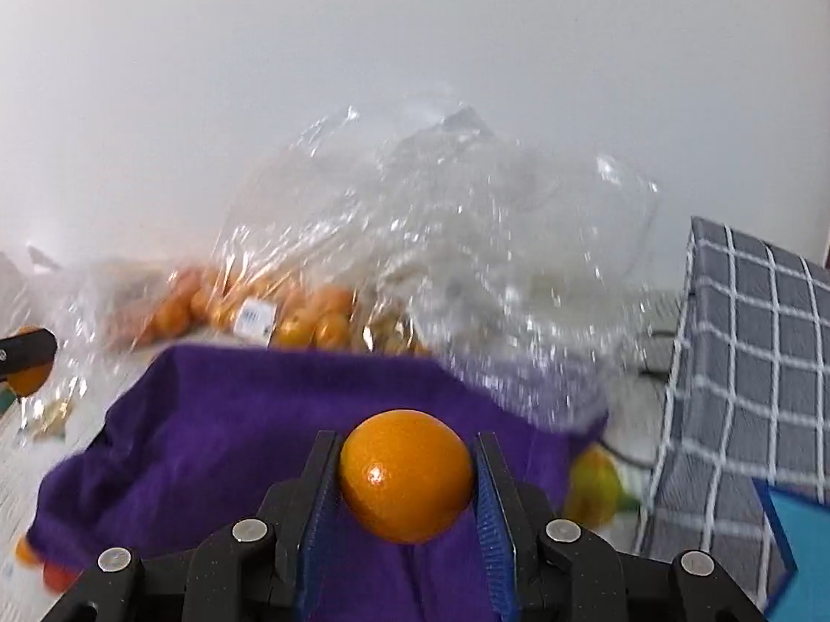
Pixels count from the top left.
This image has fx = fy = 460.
Q: I need the width of the round orange near 407,477.
A: 1.2 in.
Q: distance camera the round orange near 407,477
A: 3.9 in.
